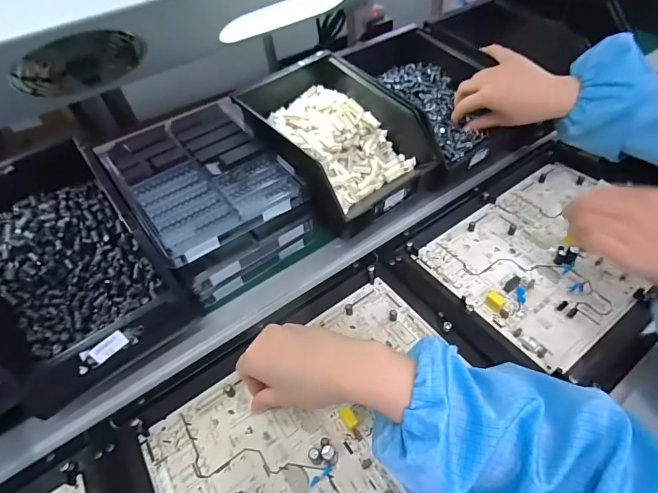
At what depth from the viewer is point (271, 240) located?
1.478 feet

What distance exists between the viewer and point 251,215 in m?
0.425

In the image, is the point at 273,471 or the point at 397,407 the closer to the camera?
the point at 397,407

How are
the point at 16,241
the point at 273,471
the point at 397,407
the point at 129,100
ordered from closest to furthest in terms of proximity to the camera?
the point at 397,407 → the point at 273,471 → the point at 16,241 → the point at 129,100

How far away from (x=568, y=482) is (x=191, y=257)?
358mm

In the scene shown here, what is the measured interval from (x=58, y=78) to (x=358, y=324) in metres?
0.382

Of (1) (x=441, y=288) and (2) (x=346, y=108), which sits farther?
(2) (x=346, y=108)

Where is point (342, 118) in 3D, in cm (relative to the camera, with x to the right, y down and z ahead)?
(2.0, -17.2, 50.5)

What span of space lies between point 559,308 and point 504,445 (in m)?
0.208

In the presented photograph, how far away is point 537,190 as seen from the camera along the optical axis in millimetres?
513

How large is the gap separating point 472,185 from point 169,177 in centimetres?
40.0

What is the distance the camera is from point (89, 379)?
0.362 meters

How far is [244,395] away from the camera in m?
0.377

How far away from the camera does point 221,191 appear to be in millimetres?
444

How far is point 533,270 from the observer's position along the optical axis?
427mm

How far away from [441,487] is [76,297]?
1.297ft

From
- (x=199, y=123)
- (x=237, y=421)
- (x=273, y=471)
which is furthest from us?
(x=199, y=123)

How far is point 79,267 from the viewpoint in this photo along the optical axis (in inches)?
16.76

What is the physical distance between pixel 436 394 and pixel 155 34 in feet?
2.112

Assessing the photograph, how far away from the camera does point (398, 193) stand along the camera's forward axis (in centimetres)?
45.4

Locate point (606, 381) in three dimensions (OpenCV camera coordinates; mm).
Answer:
(253, 123, 331)

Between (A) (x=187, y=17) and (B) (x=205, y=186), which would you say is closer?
(B) (x=205, y=186)

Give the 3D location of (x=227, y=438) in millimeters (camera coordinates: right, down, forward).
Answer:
(-92, 177, 353)
